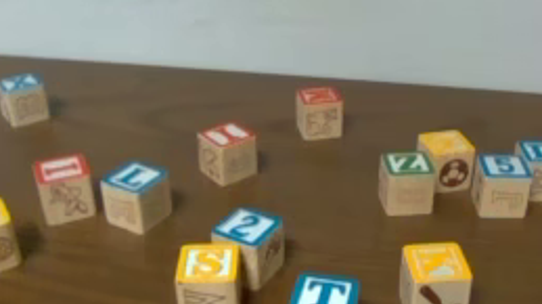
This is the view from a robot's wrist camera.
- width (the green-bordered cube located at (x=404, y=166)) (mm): 34
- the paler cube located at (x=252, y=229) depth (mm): 364
